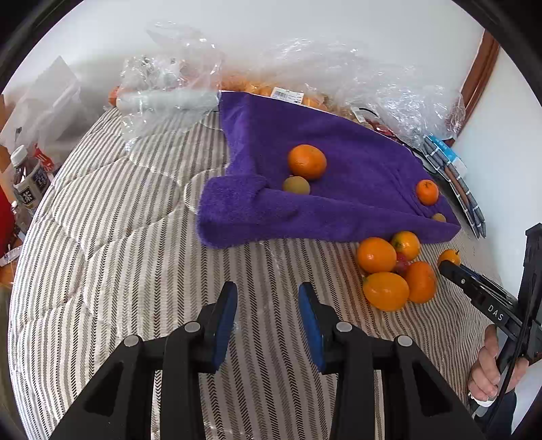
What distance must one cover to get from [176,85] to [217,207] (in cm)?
20.5

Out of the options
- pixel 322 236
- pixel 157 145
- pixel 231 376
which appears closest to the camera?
pixel 231 376

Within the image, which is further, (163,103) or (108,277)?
(163,103)

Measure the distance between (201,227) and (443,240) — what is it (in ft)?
1.059

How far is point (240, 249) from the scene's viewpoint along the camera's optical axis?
15.2 centimetres

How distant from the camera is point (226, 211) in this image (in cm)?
13.0

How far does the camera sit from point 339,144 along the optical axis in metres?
0.285

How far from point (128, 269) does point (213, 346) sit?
0.092 meters

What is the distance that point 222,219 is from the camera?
134mm

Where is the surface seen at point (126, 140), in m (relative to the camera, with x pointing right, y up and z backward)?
(-0.150, 0.099, -0.167)

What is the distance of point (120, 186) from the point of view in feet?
0.509

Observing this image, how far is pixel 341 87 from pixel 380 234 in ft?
1.174

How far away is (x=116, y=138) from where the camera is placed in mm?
191

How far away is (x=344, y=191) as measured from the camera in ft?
0.723

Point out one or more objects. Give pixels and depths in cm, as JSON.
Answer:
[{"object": "purple towel-lined tray", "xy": [339, 223], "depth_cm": 16.3}]

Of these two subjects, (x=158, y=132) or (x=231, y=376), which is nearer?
(x=231, y=376)

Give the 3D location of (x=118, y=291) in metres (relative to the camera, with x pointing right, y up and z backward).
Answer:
(-0.098, -0.037, -0.108)

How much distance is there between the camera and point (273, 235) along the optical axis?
0.526 feet
